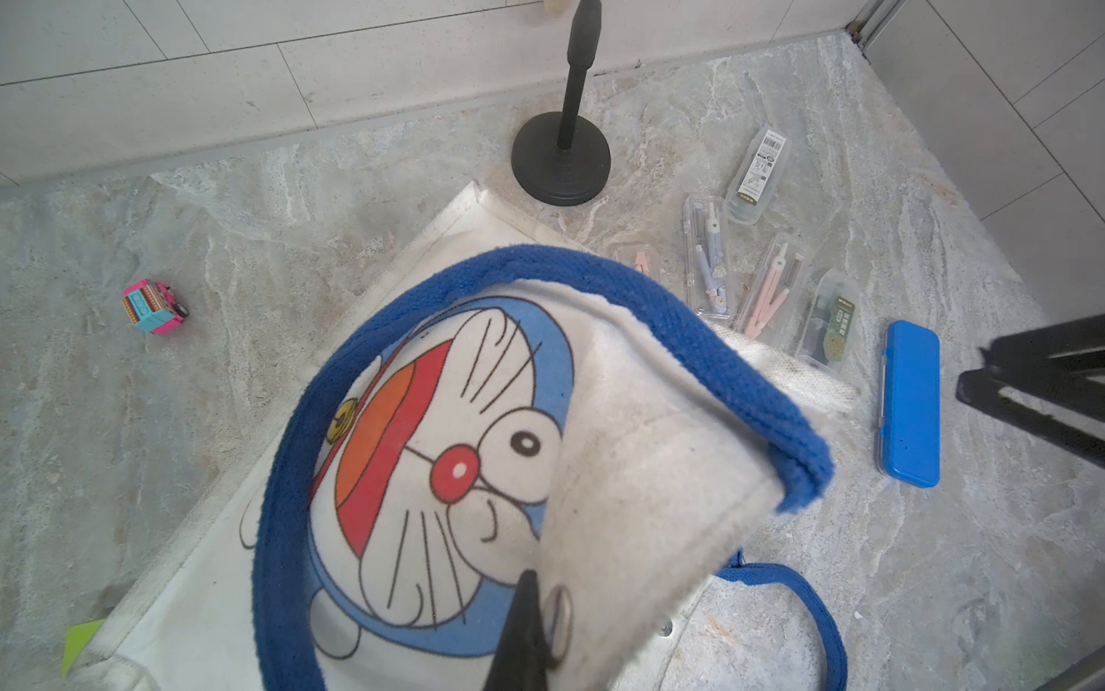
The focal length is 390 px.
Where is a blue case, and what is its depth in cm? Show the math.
Pixel: (911, 365)
Opposite edges: (910, 323), (910, 483)
Size in pixels = 483 - 323 = 160 px
Physical size ~ 15.6 cm
Depth = focal length * physical size / size in pixels = 390 * 15.6 / 160 = 38.0 cm
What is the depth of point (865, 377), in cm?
40.0
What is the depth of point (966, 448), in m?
0.39
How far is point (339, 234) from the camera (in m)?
0.39
